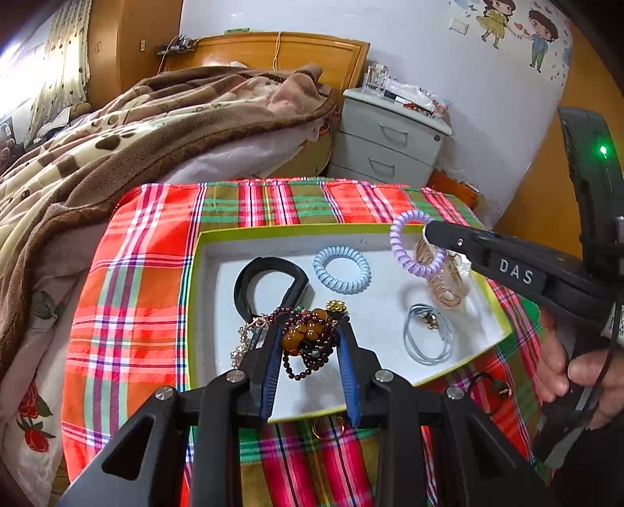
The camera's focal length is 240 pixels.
How far are the point at (351, 402) and the point at (498, 193) from each other in m? Digits only.
1.490
What depth would a depth sensor at the camera report for the point at (196, 130) in m? Digits only.
0.395
How far is the point at (238, 288) located from the point at (211, 137) in m? Digits only.
0.375
